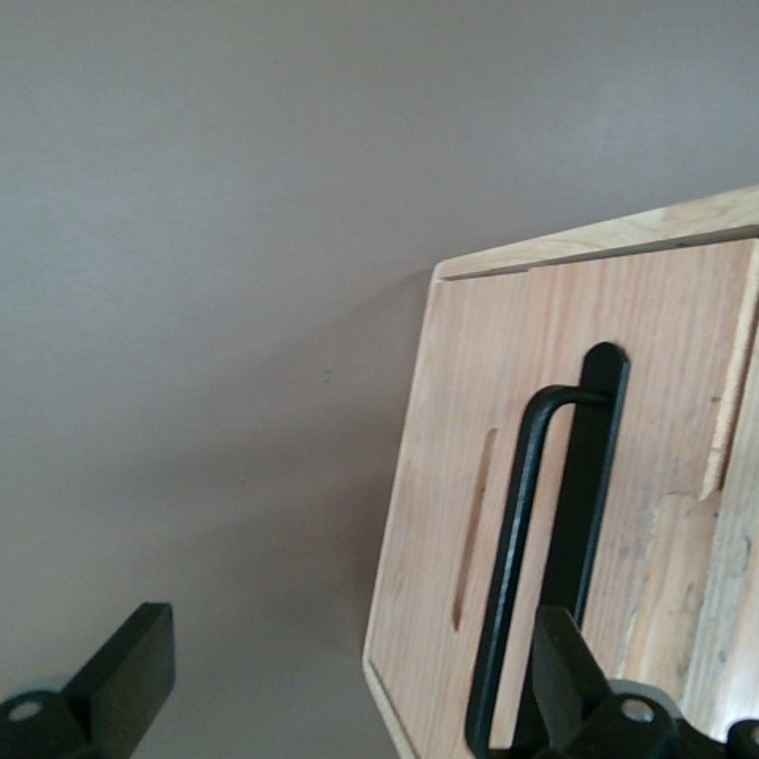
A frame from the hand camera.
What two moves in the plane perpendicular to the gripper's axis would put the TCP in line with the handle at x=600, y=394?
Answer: You'd move 8.9 cm right and 3.9 cm up.
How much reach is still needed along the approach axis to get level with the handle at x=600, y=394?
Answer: Around 7.1 cm to go.
